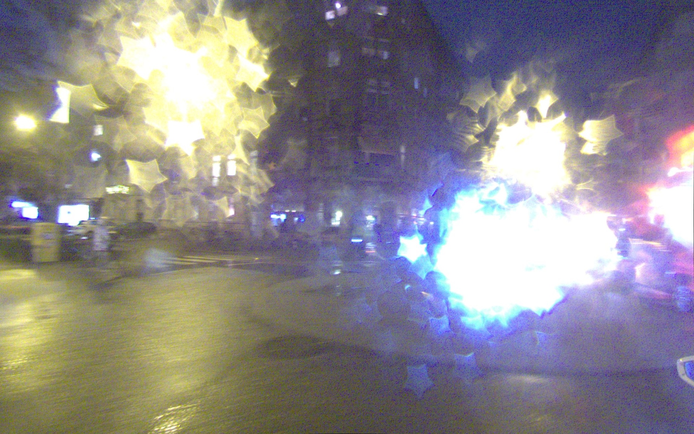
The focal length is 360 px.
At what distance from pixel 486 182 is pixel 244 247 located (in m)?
46.7

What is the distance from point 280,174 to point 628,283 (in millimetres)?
22586

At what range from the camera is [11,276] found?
8.53m

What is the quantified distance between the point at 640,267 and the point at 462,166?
37.9 m

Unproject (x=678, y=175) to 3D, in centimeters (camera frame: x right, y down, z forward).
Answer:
(1360, -177, 1472)

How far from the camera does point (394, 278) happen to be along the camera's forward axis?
8588 mm

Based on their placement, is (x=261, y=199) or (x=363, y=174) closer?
(x=363, y=174)

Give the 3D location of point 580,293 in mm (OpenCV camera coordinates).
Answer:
(4937, 1521, 7607)

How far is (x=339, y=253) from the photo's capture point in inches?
723

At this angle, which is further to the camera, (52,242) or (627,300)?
(52,242)

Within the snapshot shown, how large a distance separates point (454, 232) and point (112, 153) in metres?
38.1

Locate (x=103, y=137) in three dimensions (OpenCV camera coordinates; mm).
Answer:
(-28325, -9038, 40958)

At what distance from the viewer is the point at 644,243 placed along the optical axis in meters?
7.95

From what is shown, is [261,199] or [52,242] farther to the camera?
[261,199]

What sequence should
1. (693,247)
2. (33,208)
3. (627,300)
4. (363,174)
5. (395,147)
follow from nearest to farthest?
1. (693,247)
2. (627,300)
3. (363,174)
4. (395,147)
5. (33,208)

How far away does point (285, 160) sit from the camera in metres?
27.1

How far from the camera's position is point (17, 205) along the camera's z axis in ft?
176

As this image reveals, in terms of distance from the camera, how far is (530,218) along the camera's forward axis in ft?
54.0

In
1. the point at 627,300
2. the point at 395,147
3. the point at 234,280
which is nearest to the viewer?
the point at 627,300

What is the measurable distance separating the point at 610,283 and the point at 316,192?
18.8 metres

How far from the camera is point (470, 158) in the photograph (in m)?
44.4

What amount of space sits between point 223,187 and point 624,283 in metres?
28.3

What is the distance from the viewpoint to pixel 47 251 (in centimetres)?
1168
